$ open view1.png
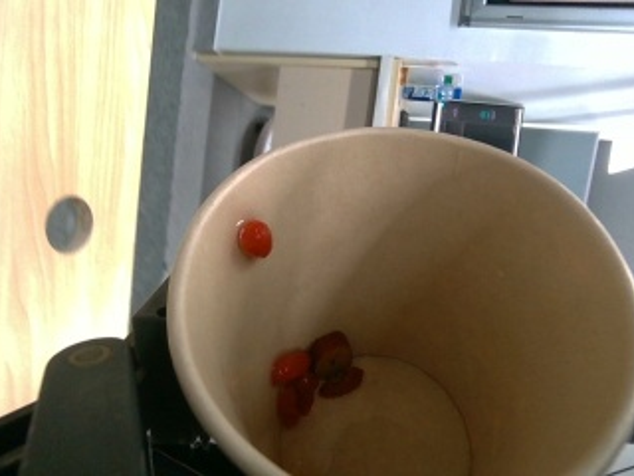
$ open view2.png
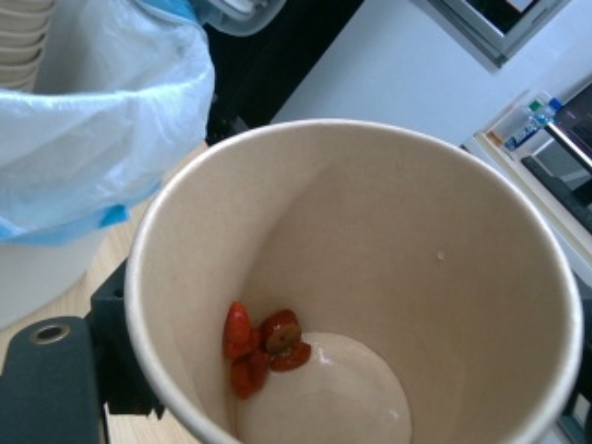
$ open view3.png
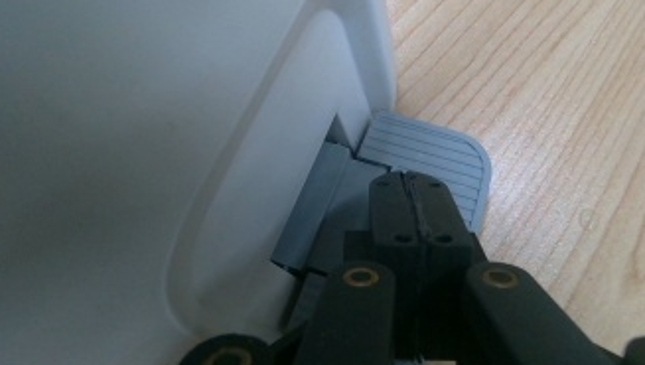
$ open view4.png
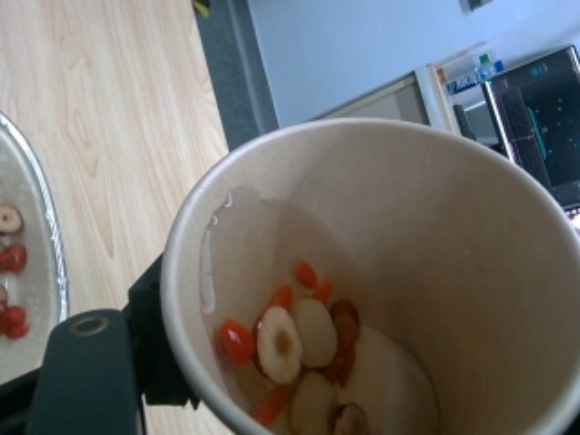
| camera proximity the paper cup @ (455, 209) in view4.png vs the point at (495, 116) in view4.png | paper cup @ (455, 209) in view4.png |
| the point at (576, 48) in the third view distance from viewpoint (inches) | 5.2 |
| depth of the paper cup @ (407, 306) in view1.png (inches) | 5.3 |
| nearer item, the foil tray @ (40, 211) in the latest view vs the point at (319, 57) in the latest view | foil tray @ (40, 211) in the latest view |
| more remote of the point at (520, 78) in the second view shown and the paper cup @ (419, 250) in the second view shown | point at (520, 78) in the second view shown |
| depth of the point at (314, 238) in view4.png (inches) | 4.7 |
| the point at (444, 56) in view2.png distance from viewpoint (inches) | 53.6 |
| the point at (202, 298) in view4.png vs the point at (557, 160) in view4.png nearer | point at (202, 298) in view4.png |
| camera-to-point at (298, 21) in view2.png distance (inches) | 56.1 |
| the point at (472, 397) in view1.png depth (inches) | 4.8 |
